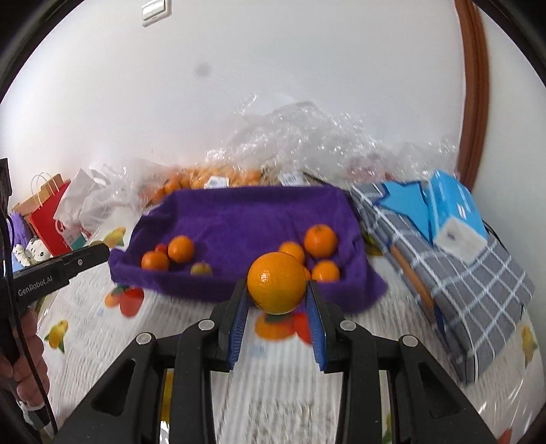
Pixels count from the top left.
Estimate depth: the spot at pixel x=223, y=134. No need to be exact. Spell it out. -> Forty-five centimetres.
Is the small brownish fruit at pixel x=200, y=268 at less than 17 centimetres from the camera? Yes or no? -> No.
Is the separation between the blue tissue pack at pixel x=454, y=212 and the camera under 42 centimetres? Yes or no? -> Yes.
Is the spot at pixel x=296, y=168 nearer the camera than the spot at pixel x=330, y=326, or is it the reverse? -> The spot at pixel x=330, y=326.
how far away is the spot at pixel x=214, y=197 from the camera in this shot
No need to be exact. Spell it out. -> Thirty-eight centimetres.
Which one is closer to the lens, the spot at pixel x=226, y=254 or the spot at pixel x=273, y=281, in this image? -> The spot at pixel x=273, y=281.
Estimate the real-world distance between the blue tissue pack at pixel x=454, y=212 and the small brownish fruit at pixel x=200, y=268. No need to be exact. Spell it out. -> Thirty-four centimetres.
